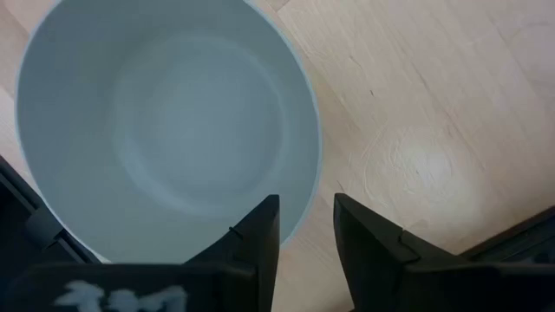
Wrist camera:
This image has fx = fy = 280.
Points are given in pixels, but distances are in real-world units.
How far apart, point to point, are the spot at (324,201) and the spot at (78,102)?
Answer: 6.6 inches
quick q: the spot at (324,201) under 10 inches from the cam?
Answer: yes
I'd like the distance from the camera to the spot at (465,250).
Answer: 7.6 inches
